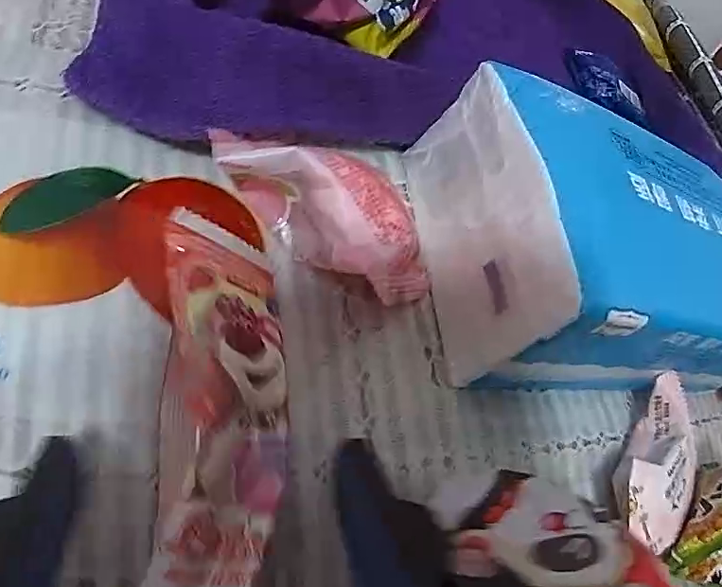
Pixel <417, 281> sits 171 mm from the camera.
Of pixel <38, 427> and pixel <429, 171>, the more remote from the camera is pixel <429, 171>.
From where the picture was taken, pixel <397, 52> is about 247 mm away.
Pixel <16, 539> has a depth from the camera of 70 mm.
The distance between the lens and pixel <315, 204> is 146 mm.
